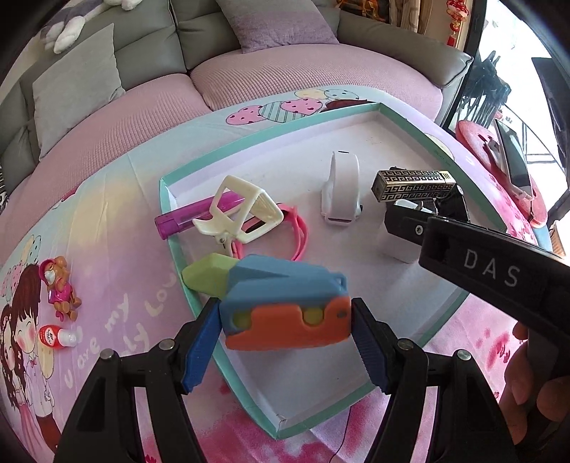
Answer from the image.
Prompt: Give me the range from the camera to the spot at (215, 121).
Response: The estimated depth of the spot at (215, 121) from the camera is 0.272 m.

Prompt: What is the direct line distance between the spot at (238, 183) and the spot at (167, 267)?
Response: From the spot at (238, 183) to the spot at (167, 267) it is 0.098 m.

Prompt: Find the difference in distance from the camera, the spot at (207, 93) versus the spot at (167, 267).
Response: The camera's distance to the spot at (207, 93) is greater than its distance to the spot at (167, 267) by 0.241 m.

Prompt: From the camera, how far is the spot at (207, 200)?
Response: The scene depth at the spot at (207, 200) is 0.167 m.

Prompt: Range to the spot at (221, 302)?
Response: The spot at (221, 302) has a depth from the camera of 0.104 m.

